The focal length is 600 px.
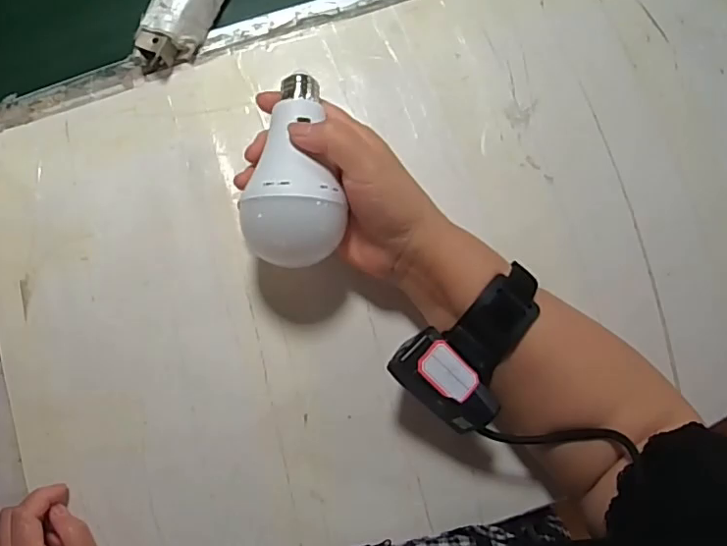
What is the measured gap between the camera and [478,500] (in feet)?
1.308

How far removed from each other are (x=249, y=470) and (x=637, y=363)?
26.2 centimetres

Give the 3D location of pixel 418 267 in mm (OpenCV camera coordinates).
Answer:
(34, -3, 371)

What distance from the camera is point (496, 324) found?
0.355 m

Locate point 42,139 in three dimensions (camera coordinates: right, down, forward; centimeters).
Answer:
(-25.7, -10.4, 42.6)

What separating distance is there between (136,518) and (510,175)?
364 millimetres

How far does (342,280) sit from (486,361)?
11.9 cm

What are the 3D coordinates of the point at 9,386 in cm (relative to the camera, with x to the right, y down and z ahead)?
(-26.1, 9.7, 39.8)

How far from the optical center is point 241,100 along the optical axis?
438mm

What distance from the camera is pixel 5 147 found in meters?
0.422

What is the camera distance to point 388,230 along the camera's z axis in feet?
1.182

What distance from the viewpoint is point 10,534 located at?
33.5 centimetres

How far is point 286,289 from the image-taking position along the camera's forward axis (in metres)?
0.413

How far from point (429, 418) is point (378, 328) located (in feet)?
0.237

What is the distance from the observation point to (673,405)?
0.330 meters

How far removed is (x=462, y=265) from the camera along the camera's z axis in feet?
1.187
